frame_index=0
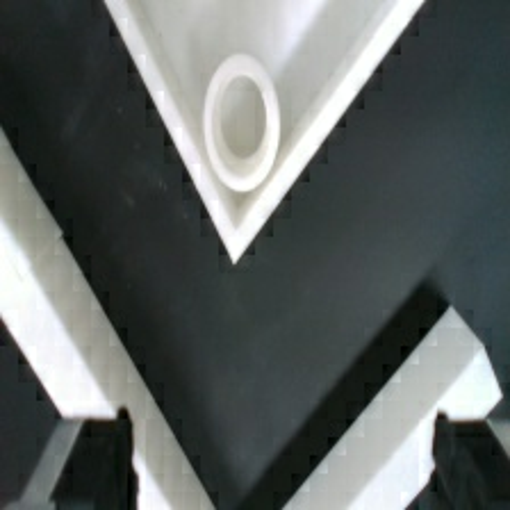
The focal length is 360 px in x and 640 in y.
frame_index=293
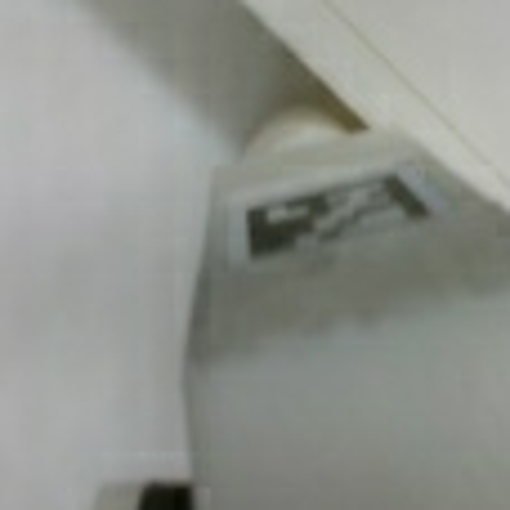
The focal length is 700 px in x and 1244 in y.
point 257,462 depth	2.4 in
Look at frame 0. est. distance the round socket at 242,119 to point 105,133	2.7 in
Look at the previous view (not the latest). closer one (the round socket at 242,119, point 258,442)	the round socket at 242,119
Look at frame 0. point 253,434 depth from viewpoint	8.3 in
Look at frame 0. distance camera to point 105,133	7.1 in
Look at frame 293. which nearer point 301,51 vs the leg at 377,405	the leg at 377,405
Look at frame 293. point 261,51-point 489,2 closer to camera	point 489,2
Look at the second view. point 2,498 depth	5.9 in
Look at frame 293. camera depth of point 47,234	5.7 in
